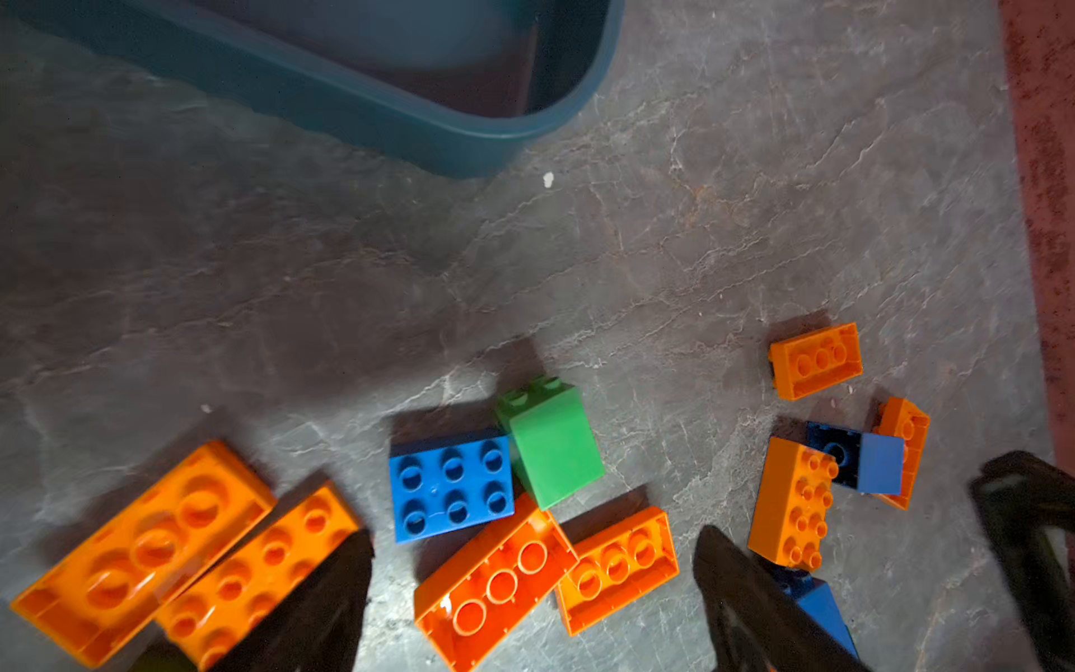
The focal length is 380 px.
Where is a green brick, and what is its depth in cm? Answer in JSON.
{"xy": [549, 446], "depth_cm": 15.7}
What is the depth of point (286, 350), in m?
0.15
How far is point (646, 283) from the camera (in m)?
0.21
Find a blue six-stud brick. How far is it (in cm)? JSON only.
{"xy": [451, 486], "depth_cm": 15.6}
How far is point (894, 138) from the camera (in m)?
0.28
